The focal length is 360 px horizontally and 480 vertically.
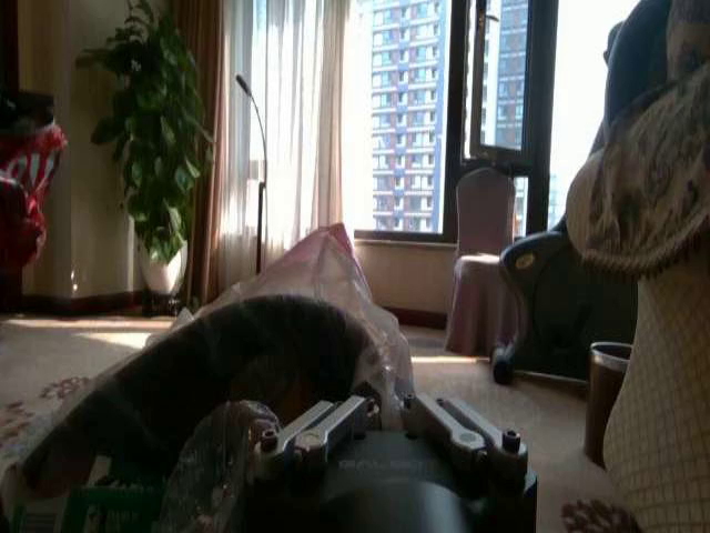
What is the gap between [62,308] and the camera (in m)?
2.528

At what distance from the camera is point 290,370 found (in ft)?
0.781

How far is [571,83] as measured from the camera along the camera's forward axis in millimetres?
2492

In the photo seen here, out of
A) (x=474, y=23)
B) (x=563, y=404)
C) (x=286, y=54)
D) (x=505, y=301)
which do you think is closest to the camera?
(x=563, y=404)

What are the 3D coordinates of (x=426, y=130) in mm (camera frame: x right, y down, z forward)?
(542, -843, 2825)

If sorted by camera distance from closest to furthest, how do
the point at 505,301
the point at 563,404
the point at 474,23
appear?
the point at 563,404
the point at 505,301
the point at 474,23

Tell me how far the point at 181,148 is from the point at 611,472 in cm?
273.6

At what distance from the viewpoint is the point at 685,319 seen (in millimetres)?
621

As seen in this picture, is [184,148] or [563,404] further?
[184,148]

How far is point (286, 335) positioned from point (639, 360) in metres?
0.854

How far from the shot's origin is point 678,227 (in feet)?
1.318

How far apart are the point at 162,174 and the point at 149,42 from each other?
64.9cm

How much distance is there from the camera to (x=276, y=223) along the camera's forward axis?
3.033 metres

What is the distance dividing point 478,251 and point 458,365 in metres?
0.844

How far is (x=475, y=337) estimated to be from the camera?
6.827 feet

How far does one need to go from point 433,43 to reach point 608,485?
2546 mm

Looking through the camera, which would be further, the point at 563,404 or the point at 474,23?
the point at 474,23

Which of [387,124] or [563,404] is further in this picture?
[387,124]

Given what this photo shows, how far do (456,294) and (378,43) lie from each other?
1.732 metres

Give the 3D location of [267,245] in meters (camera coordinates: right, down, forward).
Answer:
(-0.760, -0.178, 3.071)

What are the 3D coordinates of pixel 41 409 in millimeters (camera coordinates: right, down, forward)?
(-1060, 340, 1206)

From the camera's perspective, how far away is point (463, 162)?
275.6 centimetres

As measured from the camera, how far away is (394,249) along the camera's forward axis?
2782 millimetres
